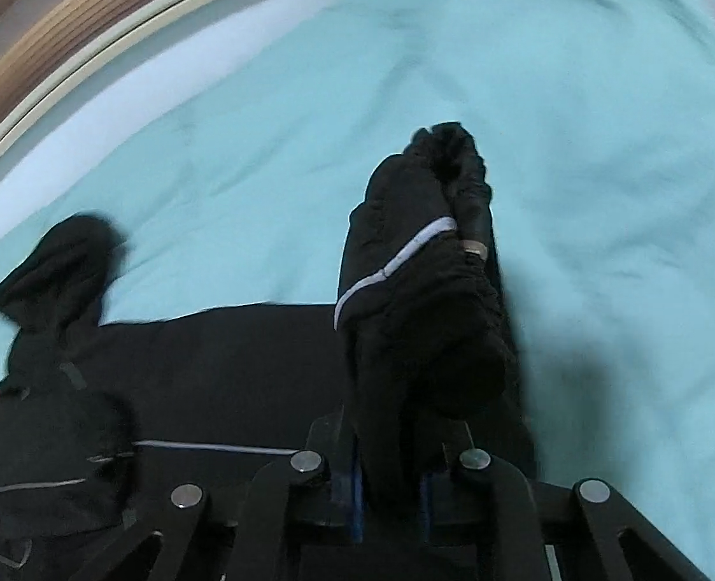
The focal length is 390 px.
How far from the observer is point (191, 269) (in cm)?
45.1

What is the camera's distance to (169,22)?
507 mm

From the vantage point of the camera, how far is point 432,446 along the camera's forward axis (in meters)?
0.082

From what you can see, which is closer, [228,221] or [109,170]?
[228,221]

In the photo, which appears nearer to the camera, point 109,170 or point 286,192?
point 286,192

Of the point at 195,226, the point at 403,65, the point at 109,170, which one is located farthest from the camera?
the point at 109,170

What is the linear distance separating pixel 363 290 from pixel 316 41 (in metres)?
0.586

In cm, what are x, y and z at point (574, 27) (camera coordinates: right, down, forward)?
(20.6, -25.9, 27.6)

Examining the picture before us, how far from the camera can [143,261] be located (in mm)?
501

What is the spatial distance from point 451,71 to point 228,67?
495mm

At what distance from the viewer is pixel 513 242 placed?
0.263 metres

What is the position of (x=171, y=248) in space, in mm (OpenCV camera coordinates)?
(-253, -56, 489)

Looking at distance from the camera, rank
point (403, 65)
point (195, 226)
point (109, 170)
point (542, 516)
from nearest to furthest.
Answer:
point (542, 516) < point (403, 65) < point (195, 226) < point (109, 170)

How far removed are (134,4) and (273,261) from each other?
1.800 ft

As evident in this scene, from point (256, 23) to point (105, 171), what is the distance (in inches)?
15.93

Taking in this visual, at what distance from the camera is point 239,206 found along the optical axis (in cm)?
46.5

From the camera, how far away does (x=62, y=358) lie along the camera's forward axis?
1.376ft

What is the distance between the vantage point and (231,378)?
1.066 feet

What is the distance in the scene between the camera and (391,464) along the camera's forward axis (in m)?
0.082

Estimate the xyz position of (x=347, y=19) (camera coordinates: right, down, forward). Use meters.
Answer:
(-0.023, -0.406, 0.490)

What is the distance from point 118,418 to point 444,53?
511 millimetres

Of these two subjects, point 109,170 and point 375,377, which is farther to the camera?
point 109,170

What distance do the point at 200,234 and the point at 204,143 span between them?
0.539 ft
